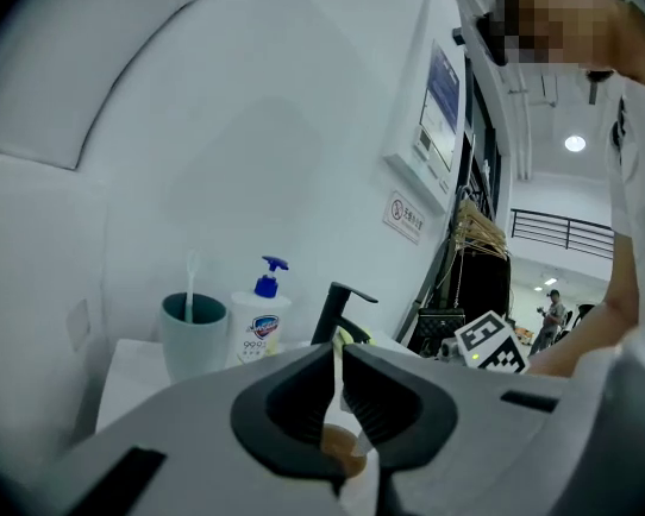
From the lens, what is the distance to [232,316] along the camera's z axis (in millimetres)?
216

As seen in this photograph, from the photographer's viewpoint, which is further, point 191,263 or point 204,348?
point 191,263

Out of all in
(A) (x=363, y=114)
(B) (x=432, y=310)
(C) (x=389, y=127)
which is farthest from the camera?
(B) (x=432, y=310)

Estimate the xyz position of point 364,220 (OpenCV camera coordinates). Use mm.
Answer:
(114, -103, 472)

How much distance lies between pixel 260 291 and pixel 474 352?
0.27 m

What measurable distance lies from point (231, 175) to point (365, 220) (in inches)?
13.41

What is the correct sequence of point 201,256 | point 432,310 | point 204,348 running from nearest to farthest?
point 204,348 → point 201,256 → point 432,310

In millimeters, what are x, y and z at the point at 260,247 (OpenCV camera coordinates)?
(-120, -19, 337)

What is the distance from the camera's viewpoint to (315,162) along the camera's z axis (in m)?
0.36

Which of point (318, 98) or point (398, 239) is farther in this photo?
point (398, 239)

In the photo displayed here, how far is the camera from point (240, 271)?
1.067 ft

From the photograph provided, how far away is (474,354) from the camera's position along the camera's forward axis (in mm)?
141

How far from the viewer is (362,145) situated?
1.375 feet

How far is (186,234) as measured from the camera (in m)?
0.26

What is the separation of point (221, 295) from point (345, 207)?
33.4 cm

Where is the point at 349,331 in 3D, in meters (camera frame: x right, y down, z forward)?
(0.045, 0.127, 0.295)

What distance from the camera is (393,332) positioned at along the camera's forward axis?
0.67m

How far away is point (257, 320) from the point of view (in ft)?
0.74

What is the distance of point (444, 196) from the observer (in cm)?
62.7

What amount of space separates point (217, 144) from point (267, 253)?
0.22 meters

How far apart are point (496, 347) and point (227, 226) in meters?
0.41

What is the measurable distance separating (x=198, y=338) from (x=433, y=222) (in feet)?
2.77

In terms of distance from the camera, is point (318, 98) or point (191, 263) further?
point (318, 98)
